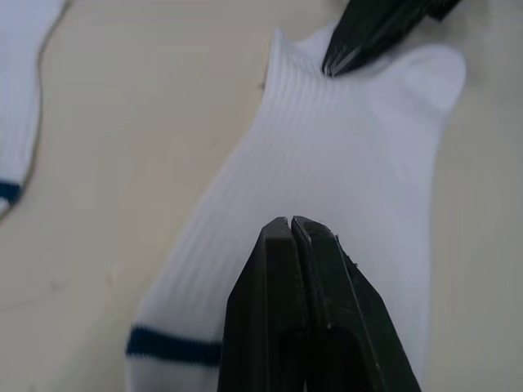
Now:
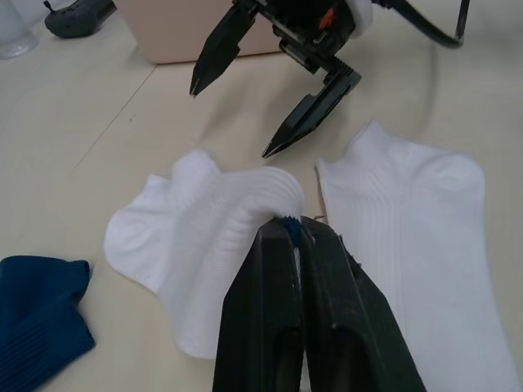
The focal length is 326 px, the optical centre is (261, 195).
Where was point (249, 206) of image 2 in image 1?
moved
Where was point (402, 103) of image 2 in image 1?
hidden
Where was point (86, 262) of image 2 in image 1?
out of view
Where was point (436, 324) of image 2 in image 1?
[358, 217]
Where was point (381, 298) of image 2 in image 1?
on the gripper
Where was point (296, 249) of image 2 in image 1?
on the gripper
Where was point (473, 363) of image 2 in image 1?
[386, 263]
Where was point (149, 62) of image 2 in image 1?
out of view
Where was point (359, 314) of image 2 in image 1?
on the gripper
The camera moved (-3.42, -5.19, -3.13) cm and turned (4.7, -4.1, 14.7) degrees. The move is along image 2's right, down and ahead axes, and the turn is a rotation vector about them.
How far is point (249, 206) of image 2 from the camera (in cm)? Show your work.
Match in image 1: it moved, so can't triangulate
Depth by eye ≈ 9.7 cm
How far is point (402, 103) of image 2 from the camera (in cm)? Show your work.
Match in image 1: hidden, so can't triangulate
Depth by eye ≈ 25.2 cm
